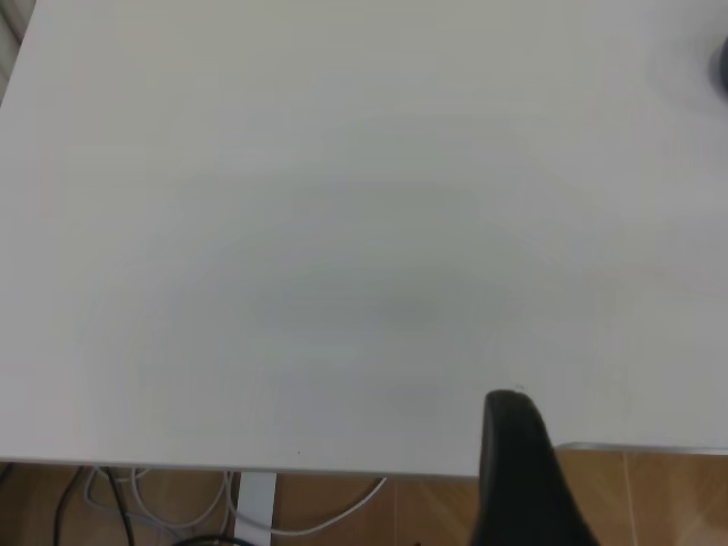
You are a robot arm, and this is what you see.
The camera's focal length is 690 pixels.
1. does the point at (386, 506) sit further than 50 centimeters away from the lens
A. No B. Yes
B.
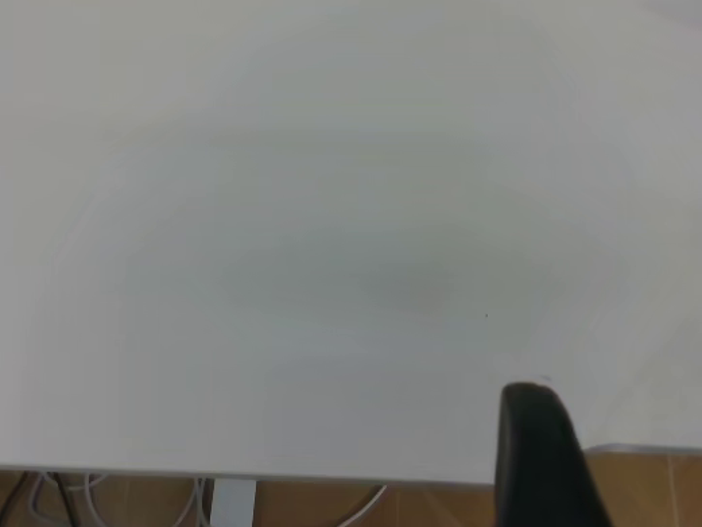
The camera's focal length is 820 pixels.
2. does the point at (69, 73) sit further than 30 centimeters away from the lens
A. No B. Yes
B.
